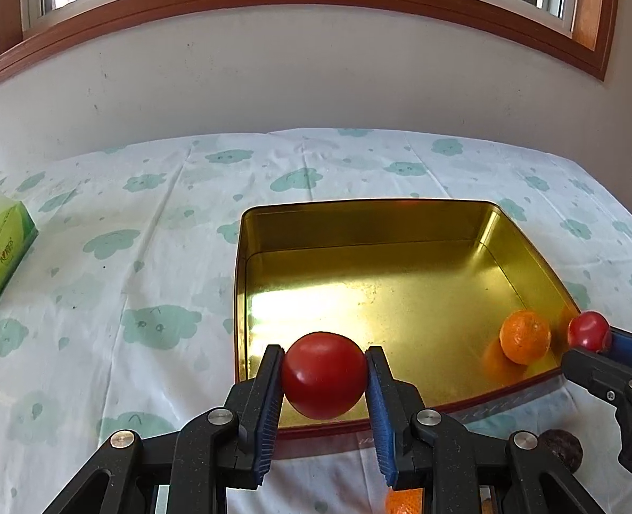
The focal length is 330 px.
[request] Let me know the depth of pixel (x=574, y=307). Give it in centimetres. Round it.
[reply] 18 cm.
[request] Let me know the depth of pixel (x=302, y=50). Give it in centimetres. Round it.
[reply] 52 cm.
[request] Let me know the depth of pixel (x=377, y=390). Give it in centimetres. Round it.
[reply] 9 cm.
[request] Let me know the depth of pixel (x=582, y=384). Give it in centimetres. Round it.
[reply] 11 cm.
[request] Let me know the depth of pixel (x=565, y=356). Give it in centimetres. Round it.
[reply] 12 cm.
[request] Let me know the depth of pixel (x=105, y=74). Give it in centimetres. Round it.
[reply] 49 cm.
